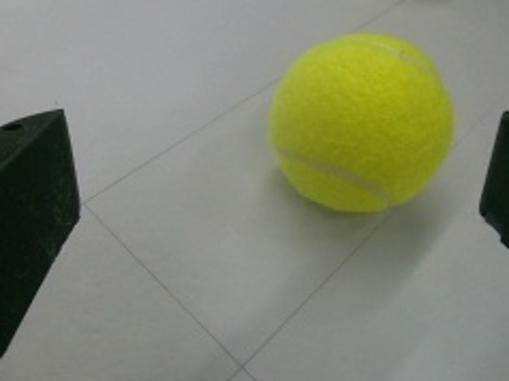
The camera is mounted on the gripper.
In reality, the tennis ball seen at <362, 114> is 6 centimetres wide.
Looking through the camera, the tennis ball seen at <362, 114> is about 15 centimetres away.
